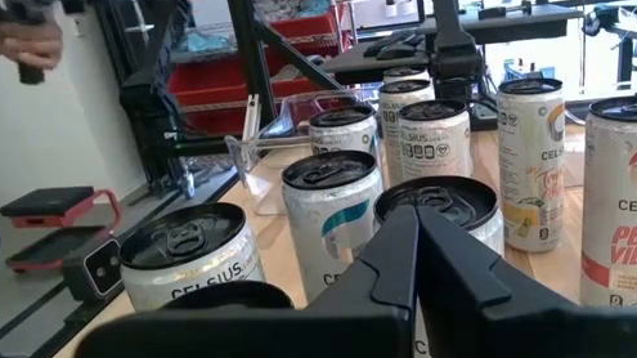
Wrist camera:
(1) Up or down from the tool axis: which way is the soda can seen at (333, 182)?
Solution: down
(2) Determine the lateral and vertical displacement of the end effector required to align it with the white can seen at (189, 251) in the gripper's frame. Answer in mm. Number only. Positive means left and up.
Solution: 91, -46
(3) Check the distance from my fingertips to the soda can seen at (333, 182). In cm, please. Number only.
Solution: 12.2
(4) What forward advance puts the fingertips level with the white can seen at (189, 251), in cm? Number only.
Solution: 5.4
